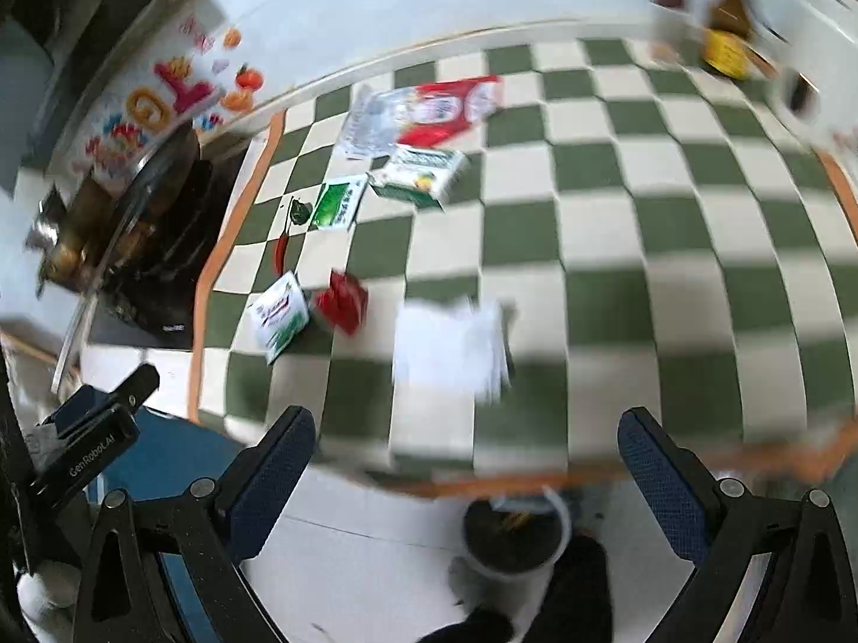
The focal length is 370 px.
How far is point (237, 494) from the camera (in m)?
0.063
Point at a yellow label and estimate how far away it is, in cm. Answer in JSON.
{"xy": [726, 55], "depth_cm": 31.9}
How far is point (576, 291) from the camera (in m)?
0.314
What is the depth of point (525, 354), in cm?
30.3
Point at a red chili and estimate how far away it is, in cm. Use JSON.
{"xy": [281, 250], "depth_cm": 43.0}
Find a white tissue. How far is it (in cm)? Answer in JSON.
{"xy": [450, 347], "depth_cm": 31.9}
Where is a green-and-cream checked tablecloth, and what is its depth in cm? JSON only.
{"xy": [645, 236], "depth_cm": 31.5}
